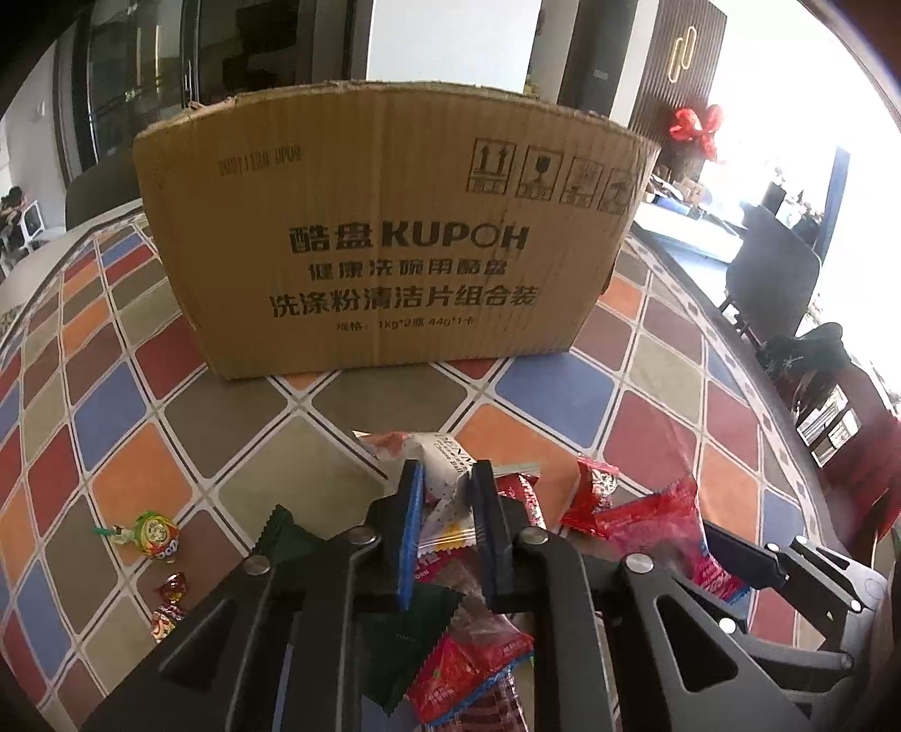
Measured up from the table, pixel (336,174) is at 0.119 metres.
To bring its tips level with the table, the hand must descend 0.036 metres.
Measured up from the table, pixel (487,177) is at 0.118 metres.
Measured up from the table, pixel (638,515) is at 0.033 metres.
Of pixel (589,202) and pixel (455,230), pixel (455,230) is lower.
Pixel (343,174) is 0.118 metres above the table.
